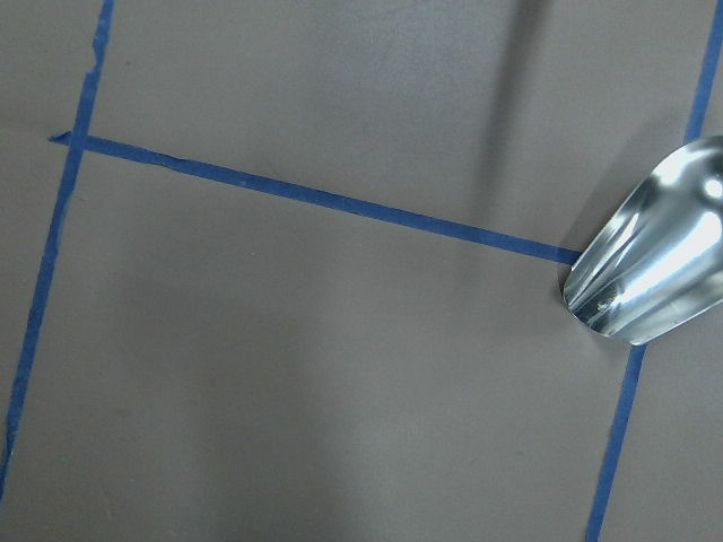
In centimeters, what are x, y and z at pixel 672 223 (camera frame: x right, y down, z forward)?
(20.1, -3.0, 33.9)

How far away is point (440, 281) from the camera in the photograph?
0.357m

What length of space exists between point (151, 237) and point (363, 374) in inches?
6.70

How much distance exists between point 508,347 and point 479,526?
4.98 inches

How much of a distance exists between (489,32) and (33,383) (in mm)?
390

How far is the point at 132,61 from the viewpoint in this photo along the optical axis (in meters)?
0.349

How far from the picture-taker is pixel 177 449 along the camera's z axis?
35.6 centimetres

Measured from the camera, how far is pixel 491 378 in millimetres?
359

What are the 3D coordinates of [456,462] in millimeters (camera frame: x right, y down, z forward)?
(65, 133, 360)

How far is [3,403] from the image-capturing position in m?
0.352

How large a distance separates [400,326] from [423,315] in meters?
0.017

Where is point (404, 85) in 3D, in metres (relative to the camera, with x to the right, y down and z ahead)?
(0.028, -0.125, 0.353)

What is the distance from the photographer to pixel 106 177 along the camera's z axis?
350 millimetres

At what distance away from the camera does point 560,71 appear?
0.355 metres

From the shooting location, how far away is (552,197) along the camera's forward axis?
1.171ft

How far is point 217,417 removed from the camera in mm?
356

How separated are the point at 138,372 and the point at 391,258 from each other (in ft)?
0.618

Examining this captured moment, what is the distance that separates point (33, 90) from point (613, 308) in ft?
1.358
